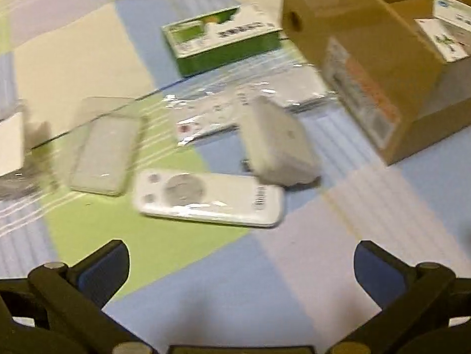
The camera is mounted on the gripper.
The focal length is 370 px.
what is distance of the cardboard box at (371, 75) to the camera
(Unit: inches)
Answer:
Approximately 11.5 in.
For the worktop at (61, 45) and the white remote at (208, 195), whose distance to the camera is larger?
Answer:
That's the worktop.
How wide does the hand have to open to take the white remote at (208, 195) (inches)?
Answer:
About 1.5 in.
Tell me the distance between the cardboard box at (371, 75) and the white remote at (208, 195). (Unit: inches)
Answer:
approx 6.5 in
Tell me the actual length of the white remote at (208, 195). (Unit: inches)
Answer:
It measures roughly 4.7 in.
